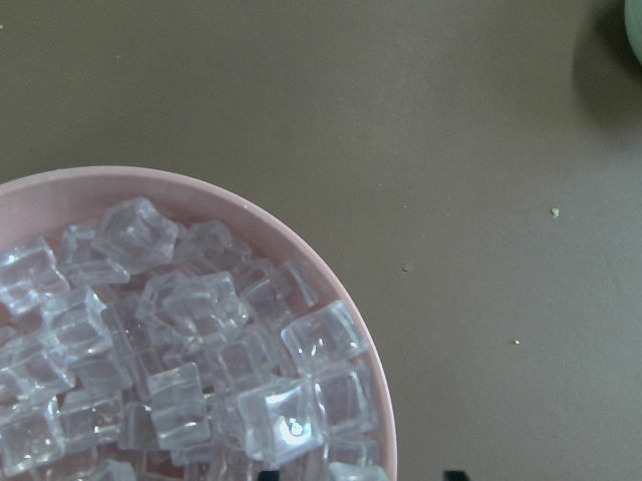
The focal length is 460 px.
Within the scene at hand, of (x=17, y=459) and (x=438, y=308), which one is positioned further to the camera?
(x=438, y=308)

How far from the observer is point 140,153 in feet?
0.889

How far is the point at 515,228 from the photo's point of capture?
11.10 inches

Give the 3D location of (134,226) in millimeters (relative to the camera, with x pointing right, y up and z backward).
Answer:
(-74, 5, -184)

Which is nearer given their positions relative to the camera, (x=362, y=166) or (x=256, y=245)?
(x=256, y=245)

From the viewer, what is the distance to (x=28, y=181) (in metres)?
0.164

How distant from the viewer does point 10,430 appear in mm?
192

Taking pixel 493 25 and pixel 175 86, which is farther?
pixel 493 25

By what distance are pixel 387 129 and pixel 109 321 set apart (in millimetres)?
188

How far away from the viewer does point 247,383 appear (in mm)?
187

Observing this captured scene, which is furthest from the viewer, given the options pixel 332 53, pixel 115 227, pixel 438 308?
pixel 332 53

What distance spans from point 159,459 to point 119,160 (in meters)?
0.163

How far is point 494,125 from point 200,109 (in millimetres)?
182

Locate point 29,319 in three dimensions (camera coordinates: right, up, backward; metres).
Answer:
(-0.125, -0.034, -0.198)

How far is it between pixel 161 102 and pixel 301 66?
8.8 centimetres

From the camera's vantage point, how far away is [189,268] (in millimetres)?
196

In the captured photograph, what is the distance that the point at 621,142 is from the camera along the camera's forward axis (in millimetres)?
298

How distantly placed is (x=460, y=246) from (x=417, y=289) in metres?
0.038

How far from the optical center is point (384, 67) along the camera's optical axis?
293mm

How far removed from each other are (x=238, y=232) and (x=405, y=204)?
120 mm

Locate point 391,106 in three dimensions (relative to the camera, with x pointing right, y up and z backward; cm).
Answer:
(4.3, 8.3, -28.9)

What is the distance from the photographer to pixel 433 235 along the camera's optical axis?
277 millimetres

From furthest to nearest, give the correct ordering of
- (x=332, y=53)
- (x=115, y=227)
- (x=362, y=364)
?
(x=332, y=53), (x=115, y=227), (x=362, y=364)
